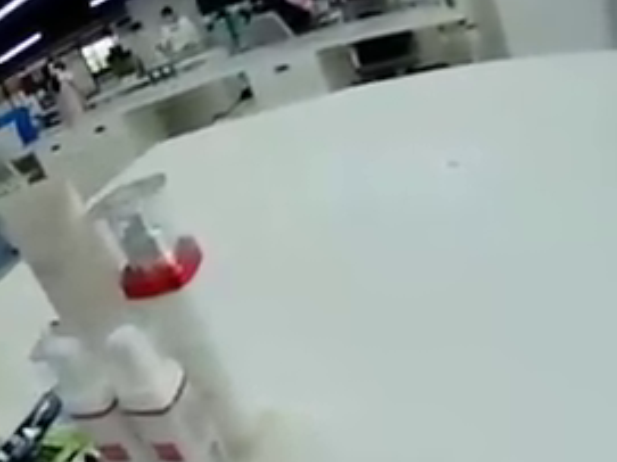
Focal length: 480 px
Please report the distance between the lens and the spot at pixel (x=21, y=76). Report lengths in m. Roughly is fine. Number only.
4.5
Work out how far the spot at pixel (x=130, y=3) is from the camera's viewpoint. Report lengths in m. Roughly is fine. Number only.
4.8
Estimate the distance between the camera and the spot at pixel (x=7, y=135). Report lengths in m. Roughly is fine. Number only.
3.1
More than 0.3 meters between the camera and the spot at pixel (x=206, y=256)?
Yes.
